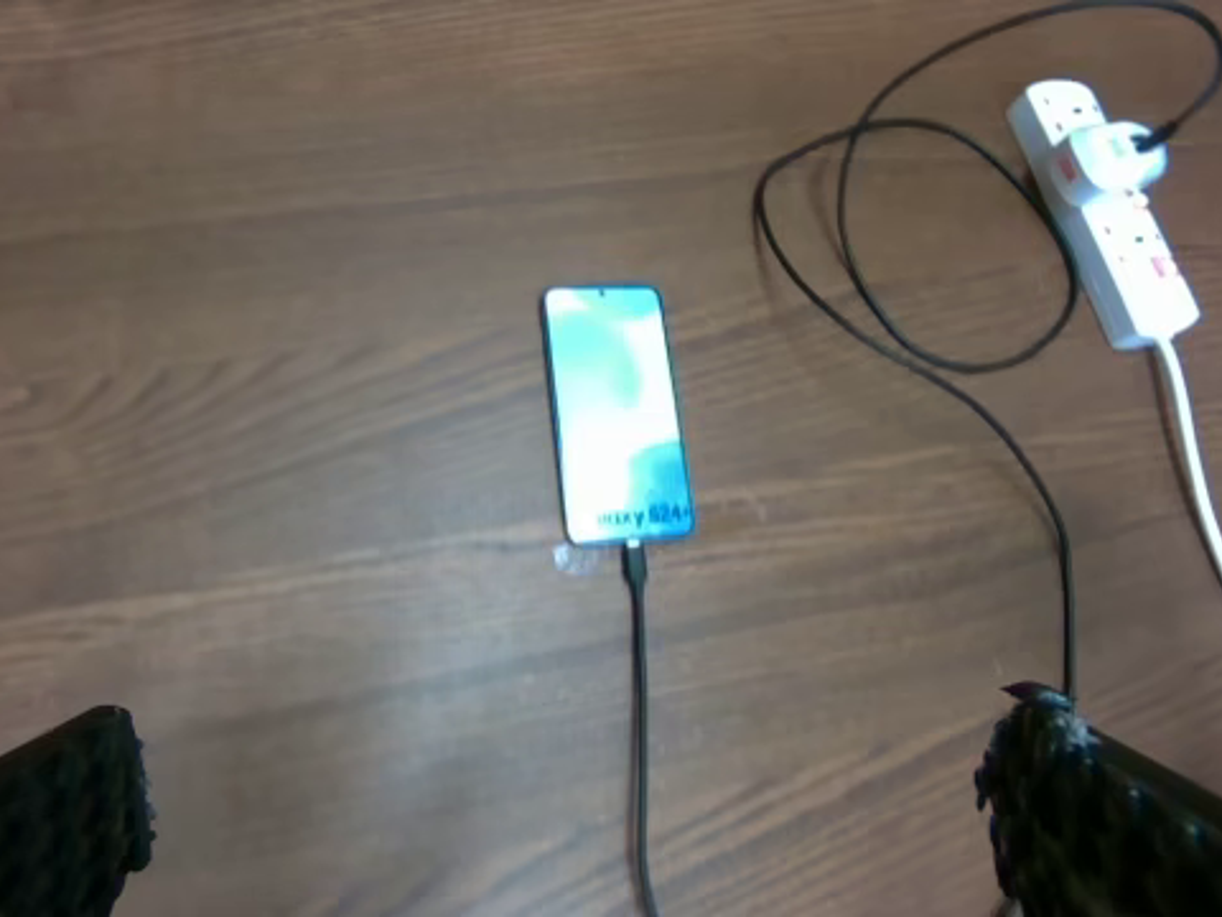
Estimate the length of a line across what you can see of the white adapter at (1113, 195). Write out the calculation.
True size ≈ 20.4 cm
Opposite edges: (1061, 81), (1175, 331)
Size in the image = sqrt((1175 - 1061)^2 + (331 - 81)^2) = 275 px
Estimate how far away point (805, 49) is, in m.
0.609
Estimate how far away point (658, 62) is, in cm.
58.0
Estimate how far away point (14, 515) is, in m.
0.420
